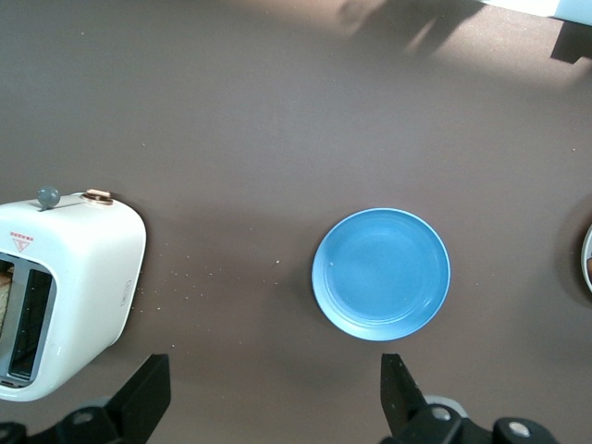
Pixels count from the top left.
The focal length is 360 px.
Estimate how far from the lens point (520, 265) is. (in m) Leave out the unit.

0.54

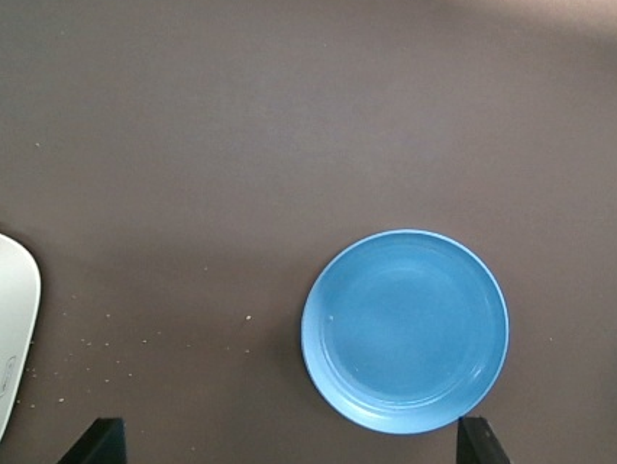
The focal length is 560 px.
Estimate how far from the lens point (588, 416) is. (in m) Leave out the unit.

0.57

